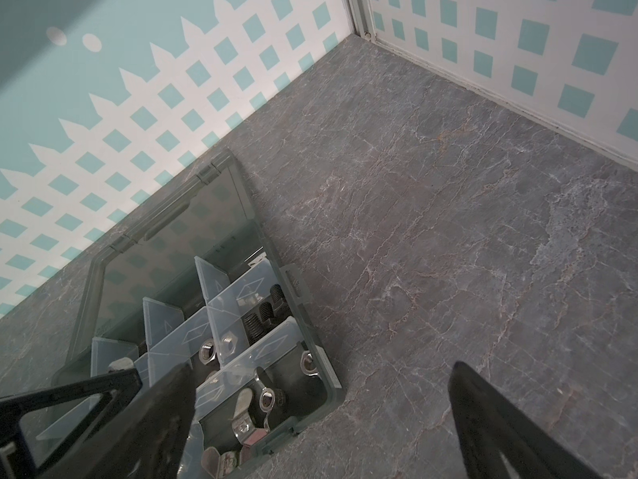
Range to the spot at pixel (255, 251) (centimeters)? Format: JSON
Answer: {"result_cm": 34.0}
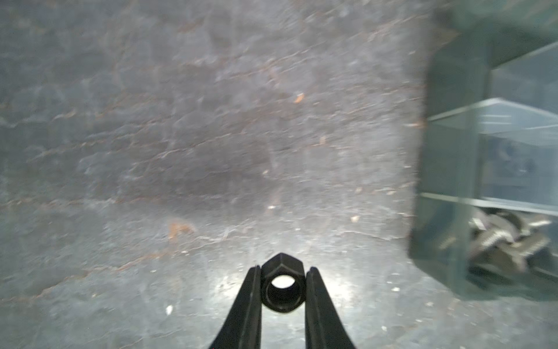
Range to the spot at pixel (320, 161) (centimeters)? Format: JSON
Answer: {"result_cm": 17.1}
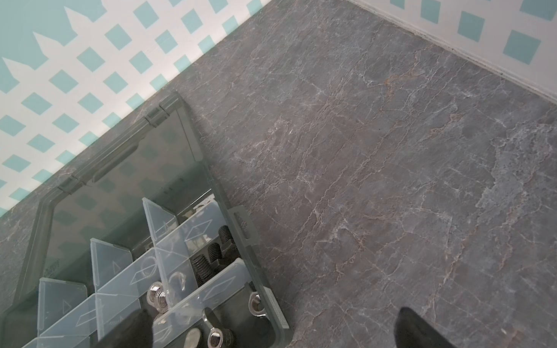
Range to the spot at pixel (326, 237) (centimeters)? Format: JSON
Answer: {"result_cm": 25.2}
